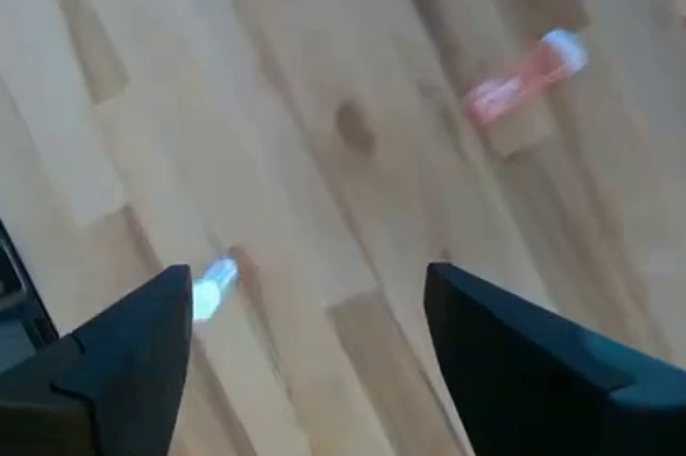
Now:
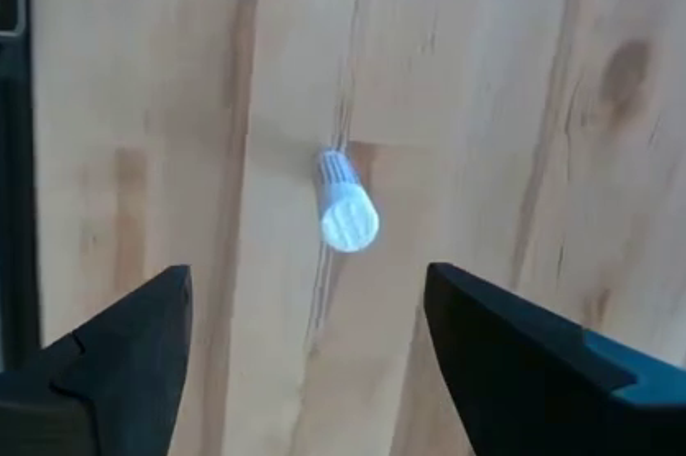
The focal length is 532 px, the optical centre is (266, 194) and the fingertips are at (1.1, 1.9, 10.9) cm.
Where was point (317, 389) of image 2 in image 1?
[309, 415]
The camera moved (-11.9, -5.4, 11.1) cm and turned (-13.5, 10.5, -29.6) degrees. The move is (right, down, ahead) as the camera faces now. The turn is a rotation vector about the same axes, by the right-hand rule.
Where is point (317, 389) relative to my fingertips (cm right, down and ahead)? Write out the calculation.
Match in image 1: (309, 415)
Lens distortion: small
Without the rotation = (309, 415) rotated by (13.5, -10.5, 29.6) degrees = (136, 255)
Parallax in x = 136 - 317 = -181 px
Pixels from centre = 136 - 266 = -130 px
Depth = (focal length * move right - pixels from centre * move ahead) / parallax = (532 * (-11.9) - (-130) * 11.1) / (-181) = (-6330.8 - (-1443)) / (-181) = -4887.8 / (-181) = 27.0 cm
Right of the camera = (x - centre x) * depth / focal length = (317 - 266) * 27.0 / 532 = 2.6 cm
Down from the camera = (y - centre y) * depth / focal length = (389 - 194) * 27.0 / 532 = 9.9 cm
Offset = (right, down, depth) - fingertips = (2.6, 9.9, 27.0) - (1.1, 1.9, 10.9) = (1.5, 8.0, 16.1) cm
Between the fingers? no
